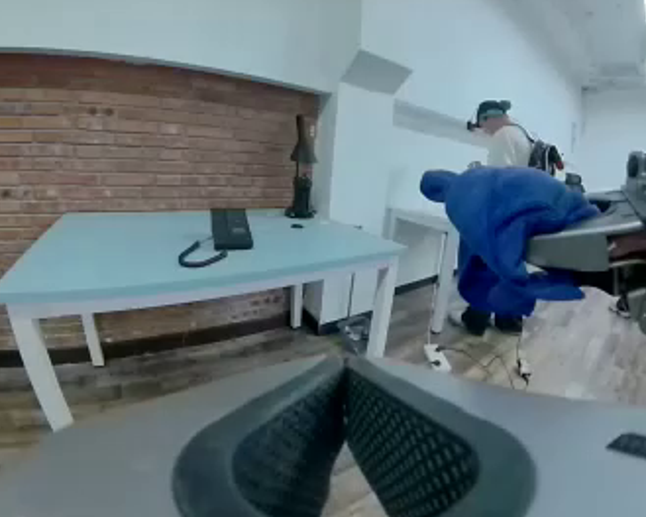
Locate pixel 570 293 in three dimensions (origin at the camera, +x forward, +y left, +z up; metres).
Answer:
(0.165, -0.166, -0.030)

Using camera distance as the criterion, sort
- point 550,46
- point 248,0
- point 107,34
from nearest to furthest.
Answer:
point 107,34 → point 248,0 → point 550,46

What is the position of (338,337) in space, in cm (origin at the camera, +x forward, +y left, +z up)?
(180.4, -9.2, -48.0)

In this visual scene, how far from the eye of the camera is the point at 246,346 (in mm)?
1638

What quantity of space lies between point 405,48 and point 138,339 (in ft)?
6.846

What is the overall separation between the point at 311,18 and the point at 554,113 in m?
3.914

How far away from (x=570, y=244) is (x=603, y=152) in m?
5.862

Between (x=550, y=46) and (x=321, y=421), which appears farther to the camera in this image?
(x=550, y=46)

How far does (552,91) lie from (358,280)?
3928 millimetres

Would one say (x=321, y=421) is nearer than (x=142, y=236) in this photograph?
Yes

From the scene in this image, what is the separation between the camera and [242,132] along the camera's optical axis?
1382 millimetres

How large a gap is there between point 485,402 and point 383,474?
45 mm

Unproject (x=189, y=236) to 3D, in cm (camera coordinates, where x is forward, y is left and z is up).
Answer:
(96.4, 45.1, 6.4)

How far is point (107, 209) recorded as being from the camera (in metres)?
1.167

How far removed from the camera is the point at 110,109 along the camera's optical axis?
1031 millimetres

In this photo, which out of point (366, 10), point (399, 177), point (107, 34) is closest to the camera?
point (107, 34)

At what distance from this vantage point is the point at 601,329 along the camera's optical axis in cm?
190.9

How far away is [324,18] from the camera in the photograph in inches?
48.06

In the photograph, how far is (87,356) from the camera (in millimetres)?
1283

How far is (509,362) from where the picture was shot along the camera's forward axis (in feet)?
5.369

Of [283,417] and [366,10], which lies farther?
[366,10]

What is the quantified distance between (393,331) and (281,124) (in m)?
1.458

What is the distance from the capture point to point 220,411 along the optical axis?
0.250 ft
